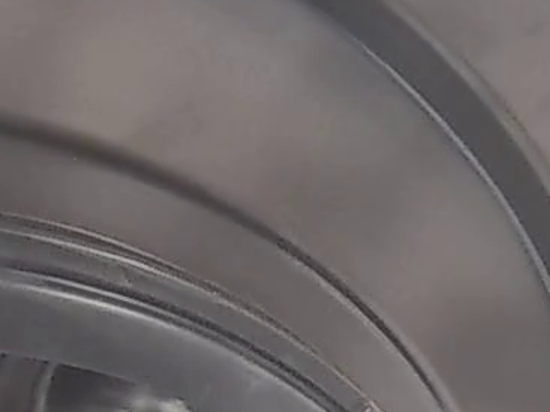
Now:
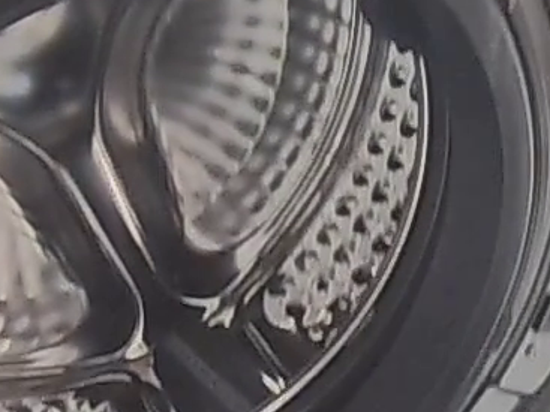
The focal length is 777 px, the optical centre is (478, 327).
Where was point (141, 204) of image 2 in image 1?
out of view
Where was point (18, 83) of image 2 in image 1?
out of view
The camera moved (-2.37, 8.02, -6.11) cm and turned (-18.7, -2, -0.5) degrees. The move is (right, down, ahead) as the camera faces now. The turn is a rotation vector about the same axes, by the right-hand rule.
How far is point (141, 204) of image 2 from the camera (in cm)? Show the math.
Same point in image 1: out of view, so can't triangulate
Depth ≈ 52.5 cm
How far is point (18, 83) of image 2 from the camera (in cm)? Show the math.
Same point in image 1: out of view, so can't triangulate
Depth ≈ 41.9 cm
